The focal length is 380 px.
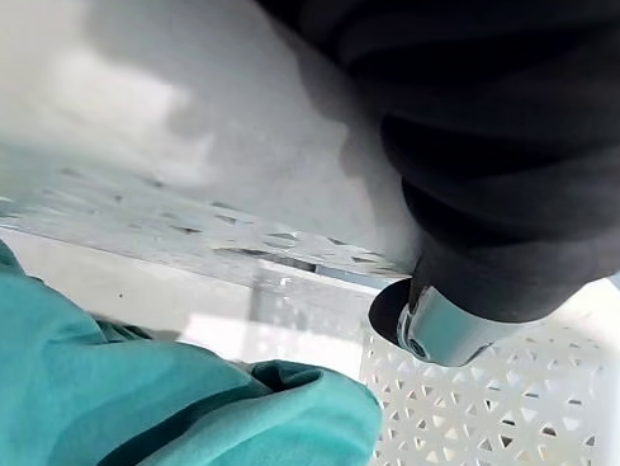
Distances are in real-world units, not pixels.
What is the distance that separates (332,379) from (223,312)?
130 mm

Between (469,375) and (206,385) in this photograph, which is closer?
(206,385)

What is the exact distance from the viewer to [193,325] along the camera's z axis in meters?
0.24

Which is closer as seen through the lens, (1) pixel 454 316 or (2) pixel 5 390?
(1) pixel 454 316

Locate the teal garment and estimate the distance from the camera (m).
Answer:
(121, 412), 0.121 m

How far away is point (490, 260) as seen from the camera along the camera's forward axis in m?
0.07

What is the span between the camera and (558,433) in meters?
0.16

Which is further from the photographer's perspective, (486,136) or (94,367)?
(94,367)

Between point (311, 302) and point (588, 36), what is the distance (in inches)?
10.16

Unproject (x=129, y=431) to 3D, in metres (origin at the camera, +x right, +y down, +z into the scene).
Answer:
(-0.054, 0.060, 0.120)

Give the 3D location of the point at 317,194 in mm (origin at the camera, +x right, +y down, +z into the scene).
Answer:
(2, -7, 73)

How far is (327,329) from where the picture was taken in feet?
0.95

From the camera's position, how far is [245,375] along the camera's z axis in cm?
14.5

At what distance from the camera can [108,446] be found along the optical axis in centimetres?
11.6

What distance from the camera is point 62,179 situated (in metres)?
0.08

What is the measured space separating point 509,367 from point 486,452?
0.149ft

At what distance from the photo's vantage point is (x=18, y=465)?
104 mm

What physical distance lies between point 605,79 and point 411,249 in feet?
0.16
